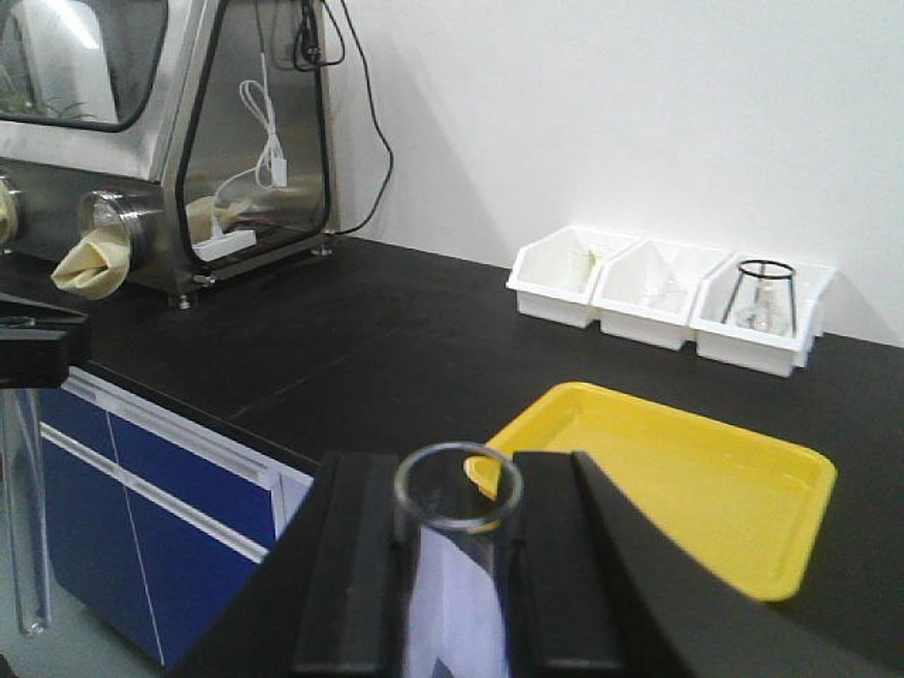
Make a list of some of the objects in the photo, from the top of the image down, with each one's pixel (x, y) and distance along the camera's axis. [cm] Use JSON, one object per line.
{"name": "white cable", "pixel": [254, 96], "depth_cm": 137.5}
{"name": "beige rubber glove", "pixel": [198, 213], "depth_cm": 137.8}
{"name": "white power strip", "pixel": [212, 249], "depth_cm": 135.8}
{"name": "beige rubber glove", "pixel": [98, 264], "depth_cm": 124.1}
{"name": "white plastic bin", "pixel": [554, 277], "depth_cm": 131.7}
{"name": "white plastic bin", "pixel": [647, 294], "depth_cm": 127.1}
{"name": "white plastic bin", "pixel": [729, 342], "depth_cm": 104.7}
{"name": "yellow tray", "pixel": [747, 506], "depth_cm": 74.2}
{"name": "blue drawer cabinet", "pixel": [157, 519], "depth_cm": 117.8}

